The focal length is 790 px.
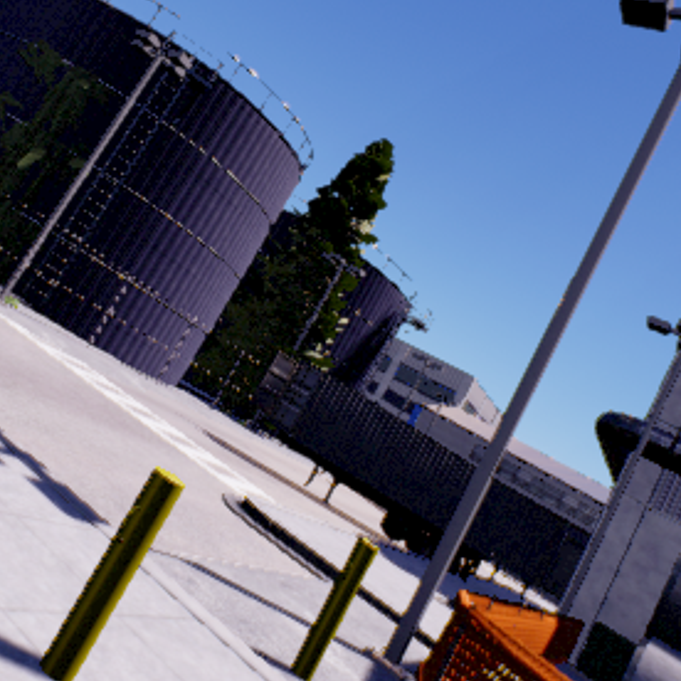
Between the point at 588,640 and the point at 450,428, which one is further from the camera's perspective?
the point at 450,428

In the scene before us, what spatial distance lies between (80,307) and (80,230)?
3.06 meters

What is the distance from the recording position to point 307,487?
31.3 m

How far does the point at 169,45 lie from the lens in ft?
93.4

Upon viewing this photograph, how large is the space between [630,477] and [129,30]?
23.6 meters

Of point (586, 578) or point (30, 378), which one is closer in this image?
point (30, 378)

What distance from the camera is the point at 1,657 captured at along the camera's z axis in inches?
170

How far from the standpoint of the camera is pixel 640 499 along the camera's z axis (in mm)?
26984

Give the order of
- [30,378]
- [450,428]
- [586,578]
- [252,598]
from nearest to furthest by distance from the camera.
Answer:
[252,598], [30,378], [586,578], [450,428]

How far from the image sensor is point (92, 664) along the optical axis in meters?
4.97

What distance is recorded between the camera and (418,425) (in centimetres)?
7875

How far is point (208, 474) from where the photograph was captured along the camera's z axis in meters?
17.9

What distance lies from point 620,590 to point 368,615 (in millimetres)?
15613

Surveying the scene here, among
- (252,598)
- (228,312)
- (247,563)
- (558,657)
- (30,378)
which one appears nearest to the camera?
(252,598)

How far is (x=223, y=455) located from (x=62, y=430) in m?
11.5

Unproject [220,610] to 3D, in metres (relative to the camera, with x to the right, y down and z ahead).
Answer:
(-1.28, 2.56, 8.38)

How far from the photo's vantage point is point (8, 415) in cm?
1092

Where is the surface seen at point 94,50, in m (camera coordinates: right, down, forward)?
(-10.08, -11.85, 29.61)

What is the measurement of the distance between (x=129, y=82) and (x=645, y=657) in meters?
25.4

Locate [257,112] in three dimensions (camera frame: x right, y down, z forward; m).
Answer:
(-3.70, -10.04, 33.17)

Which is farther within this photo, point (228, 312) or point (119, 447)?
point (228, 312)

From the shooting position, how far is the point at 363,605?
45.6ft

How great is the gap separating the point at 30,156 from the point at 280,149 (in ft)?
38.4
